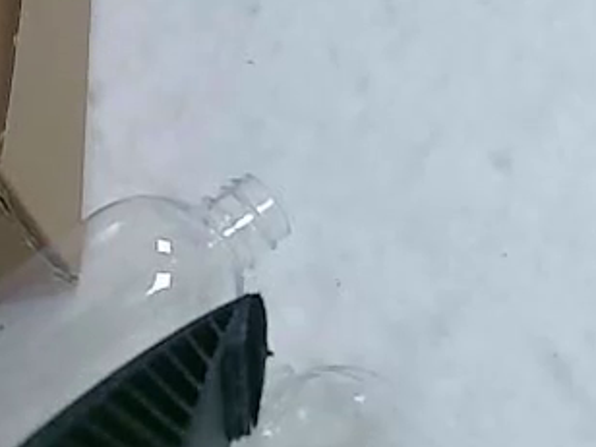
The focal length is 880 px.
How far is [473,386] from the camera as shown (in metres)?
0.201

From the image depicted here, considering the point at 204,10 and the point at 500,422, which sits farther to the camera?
the point at 204,10

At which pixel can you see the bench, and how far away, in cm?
(558,14), 25.1 cm

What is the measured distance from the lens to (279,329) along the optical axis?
214 millimetres

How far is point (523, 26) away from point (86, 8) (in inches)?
5.13

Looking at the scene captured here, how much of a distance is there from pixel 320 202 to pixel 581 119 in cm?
7.3

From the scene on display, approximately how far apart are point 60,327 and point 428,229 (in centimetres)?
9.4

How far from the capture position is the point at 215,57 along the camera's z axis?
25.9 cm

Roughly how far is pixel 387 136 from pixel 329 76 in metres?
0.027

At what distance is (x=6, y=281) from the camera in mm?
217

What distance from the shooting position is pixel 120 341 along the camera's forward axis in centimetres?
21.5

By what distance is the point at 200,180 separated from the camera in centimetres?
23.7

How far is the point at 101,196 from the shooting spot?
0.238 m

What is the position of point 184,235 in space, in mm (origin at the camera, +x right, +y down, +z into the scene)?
(-29, 3, 223)

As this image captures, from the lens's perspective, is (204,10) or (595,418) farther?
(204,10)

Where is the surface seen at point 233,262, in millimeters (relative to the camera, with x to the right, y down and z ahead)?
(-16, 10, 219)

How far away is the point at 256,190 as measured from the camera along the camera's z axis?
23.1 centimetres

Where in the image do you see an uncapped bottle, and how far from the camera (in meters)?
(84,281), 0.221 meters
